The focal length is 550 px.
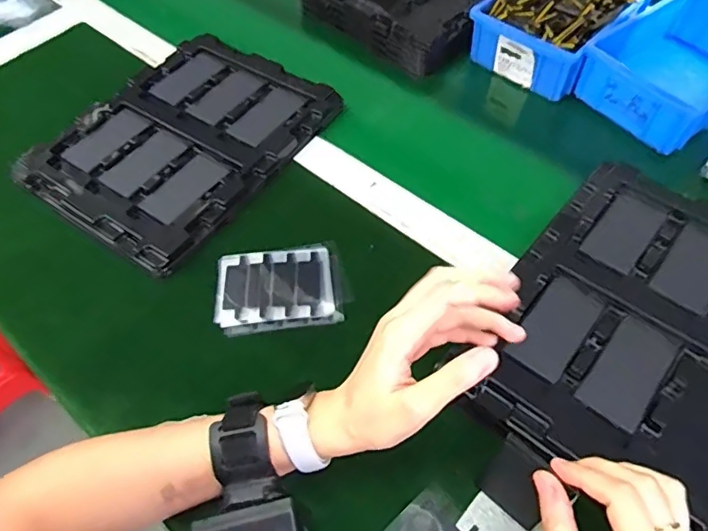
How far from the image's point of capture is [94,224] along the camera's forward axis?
0.52 m

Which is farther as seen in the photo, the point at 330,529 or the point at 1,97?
the point at 1,97

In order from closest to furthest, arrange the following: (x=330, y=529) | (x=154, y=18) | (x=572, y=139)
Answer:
(x=330, y=529)
(x=572, y=139)
(x=154, y=18)

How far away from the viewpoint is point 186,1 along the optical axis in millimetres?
971

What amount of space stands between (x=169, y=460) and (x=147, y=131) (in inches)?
14.34

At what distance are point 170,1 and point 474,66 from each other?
1.945 feet

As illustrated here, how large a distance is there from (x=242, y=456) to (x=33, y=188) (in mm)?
378

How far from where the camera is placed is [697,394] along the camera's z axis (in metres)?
0.39

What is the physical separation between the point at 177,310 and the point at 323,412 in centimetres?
19.1

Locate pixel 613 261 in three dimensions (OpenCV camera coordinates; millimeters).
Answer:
(214, -4, 453)

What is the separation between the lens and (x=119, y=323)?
0.47 m

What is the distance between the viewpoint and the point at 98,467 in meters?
0.34

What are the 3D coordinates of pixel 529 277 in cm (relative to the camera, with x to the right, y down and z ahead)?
(14.3, 1.0, 44.8)

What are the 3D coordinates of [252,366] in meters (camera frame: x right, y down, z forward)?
(-0.082, 0.081, 0.442)

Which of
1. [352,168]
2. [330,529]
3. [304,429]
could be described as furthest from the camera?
[352,168]

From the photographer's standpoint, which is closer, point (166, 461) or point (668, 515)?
point (668, 515)

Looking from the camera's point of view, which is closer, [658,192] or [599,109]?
[658,192]

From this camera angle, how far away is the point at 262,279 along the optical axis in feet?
1.58

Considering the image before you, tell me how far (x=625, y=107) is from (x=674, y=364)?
291 millimetres

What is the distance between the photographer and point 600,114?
0.60 metres

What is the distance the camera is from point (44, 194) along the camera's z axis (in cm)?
54.2

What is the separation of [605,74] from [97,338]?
1.812 feet

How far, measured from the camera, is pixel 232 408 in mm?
360
